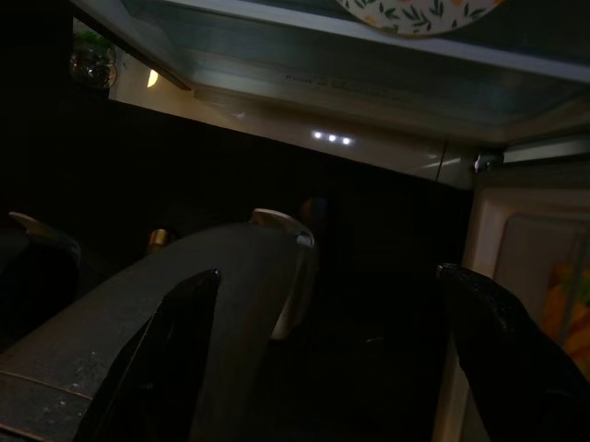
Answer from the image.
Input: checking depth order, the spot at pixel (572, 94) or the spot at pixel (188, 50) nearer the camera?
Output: The spot at pixel (572, 94)
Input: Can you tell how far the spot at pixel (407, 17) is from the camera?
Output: 236 millimetres
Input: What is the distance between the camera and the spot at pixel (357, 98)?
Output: 437 millimetres
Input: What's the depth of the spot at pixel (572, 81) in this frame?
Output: 240 millimetres
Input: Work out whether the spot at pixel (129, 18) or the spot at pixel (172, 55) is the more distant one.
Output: The spot at pixel (172, 55)
